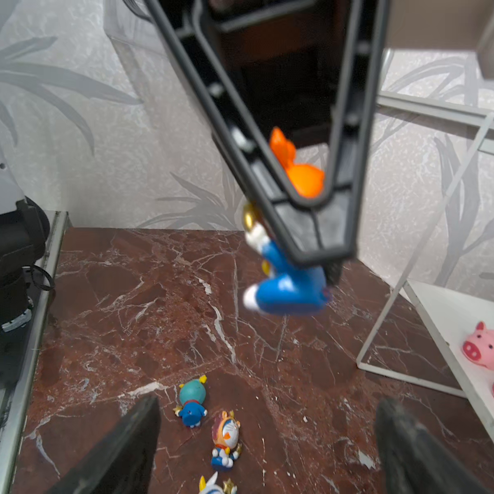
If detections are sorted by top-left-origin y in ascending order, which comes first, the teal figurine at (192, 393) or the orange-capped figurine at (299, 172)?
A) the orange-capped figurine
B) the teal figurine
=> A
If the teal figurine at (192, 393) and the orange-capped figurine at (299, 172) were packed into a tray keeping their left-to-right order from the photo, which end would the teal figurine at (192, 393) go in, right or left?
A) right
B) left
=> B
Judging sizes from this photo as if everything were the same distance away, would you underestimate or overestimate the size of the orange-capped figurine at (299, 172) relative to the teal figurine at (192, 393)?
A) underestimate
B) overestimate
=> B
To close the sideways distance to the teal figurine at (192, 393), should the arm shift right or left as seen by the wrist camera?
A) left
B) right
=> A
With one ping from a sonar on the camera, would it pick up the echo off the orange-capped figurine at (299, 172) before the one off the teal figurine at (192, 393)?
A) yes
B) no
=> A
